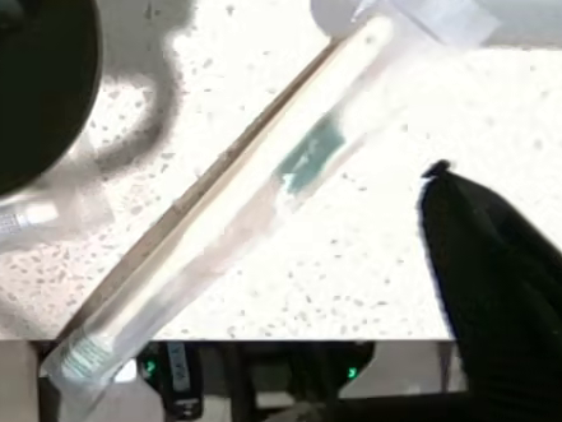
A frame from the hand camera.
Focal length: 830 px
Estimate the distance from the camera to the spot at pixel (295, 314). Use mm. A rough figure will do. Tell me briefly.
Maybe 358 mm.
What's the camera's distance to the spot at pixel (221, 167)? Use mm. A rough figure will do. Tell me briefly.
Somewhere near 318 mm.
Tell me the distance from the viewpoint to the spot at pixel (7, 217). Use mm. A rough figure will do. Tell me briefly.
291 mm, roughly.
